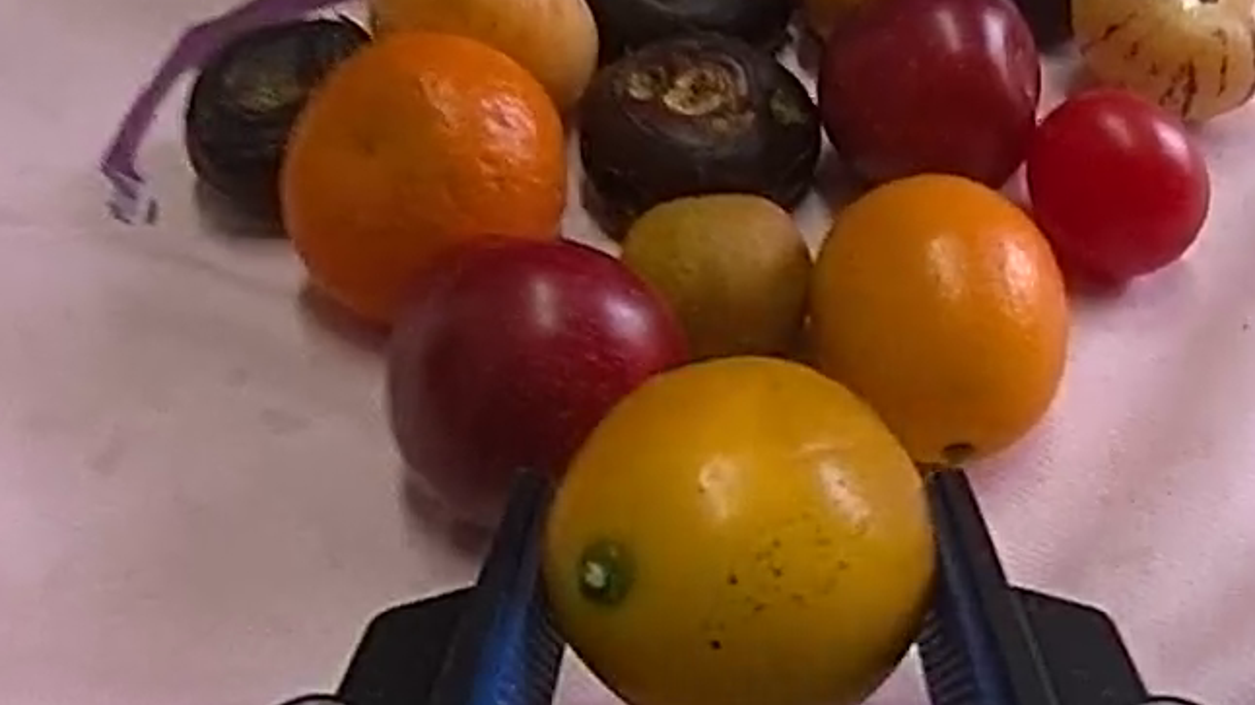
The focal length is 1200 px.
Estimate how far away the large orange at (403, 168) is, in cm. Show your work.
Physical span ~ 4.5 cm
Edge pixels: (285, 230), (546, 96)
Span in the image = sqrt((546 - 285)**2 + (230 - 96)**2) = 293 px
Distance = focal length * physical span / span in the image = 1200 * 4.5 / 293 = 18.4 cm
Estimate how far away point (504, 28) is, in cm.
19.8
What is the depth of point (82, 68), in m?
0.24
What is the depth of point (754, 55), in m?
0.21
